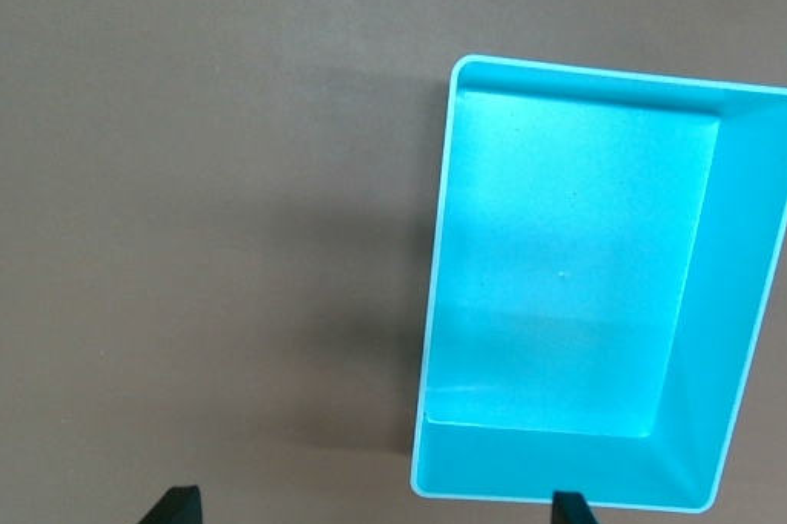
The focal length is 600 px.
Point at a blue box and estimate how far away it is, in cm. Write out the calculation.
Pixel: (755, 304)
Edge pixels: (432, 274), (763, 309)
Span in pixels = √((763 - 432)² + (309 - 274)²) = 333 px
Actual span ≈ 25.4 cm
Distance from the camera = focal length · actual span / span in pixels = 600 · 25.4 / 333 = 45.8 cm
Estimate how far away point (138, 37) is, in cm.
45.7
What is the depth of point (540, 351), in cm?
53.3
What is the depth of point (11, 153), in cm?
47.6
